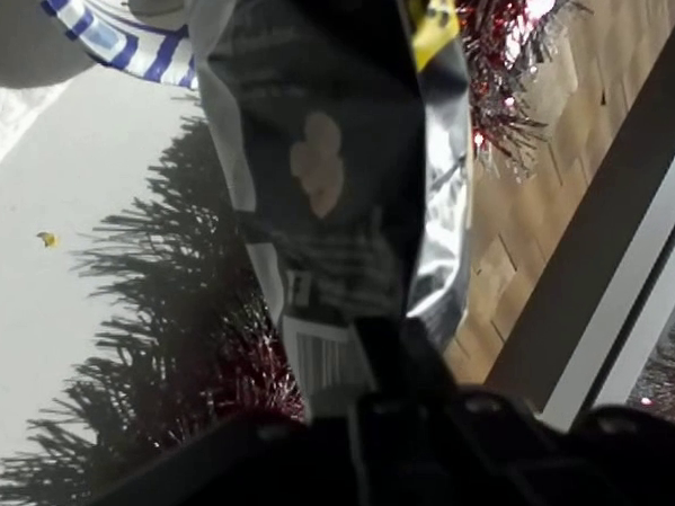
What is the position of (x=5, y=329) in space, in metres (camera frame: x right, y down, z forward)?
(-0.131, 0.030, 0.313)

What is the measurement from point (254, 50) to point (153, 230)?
0.216m

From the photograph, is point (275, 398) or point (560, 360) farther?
point (560, 360)

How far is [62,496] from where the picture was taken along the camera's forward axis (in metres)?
0.353

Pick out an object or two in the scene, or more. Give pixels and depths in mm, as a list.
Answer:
- packet [320, 145]: 150 mm
- bowl [79, 9]: 266 mm

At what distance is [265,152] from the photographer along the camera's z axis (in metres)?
0.156

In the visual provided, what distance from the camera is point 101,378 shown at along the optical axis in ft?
1.157

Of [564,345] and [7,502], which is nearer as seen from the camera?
[7,502]

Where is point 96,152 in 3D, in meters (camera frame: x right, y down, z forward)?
(-0.096, -0.040, 0.322)

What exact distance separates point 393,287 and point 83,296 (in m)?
0.217

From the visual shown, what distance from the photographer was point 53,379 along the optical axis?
33.4cm

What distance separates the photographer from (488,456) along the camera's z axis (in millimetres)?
116

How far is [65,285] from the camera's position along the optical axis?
327mm

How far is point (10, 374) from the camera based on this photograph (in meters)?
0.319

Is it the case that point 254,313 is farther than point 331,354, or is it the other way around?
point 254,313

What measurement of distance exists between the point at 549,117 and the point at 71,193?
32.5cm

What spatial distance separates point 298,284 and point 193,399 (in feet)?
0.818

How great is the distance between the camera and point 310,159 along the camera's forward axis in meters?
0.152
